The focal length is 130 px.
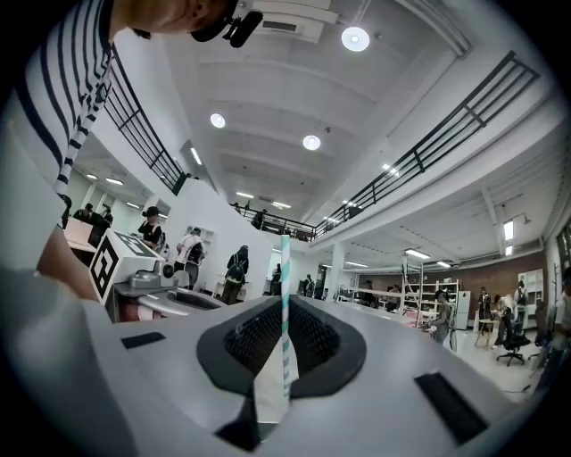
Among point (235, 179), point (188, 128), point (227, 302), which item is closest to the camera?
point (227, 302)

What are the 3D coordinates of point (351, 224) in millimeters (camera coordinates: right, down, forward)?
(1600, -127, 3097)

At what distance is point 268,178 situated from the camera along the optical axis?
23.343 feet

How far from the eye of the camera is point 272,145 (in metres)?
5.152

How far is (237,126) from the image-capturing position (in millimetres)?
4492

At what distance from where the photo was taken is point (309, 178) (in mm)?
6495

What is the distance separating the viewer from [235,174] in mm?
7269

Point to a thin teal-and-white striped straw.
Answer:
[284,267]

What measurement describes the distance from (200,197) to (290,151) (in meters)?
4.036

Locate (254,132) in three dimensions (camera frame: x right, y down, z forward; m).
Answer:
(-1.287, -3.953, 4.716)

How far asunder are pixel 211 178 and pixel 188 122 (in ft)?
11.080

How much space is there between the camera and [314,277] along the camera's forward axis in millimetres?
6607

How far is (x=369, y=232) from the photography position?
2601mm

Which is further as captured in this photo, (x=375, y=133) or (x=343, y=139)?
(x=343, y=139)

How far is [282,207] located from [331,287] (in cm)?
701.0

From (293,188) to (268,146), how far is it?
2765mm

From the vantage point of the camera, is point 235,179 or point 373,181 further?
point 235,179

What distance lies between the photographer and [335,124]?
3.726 metres
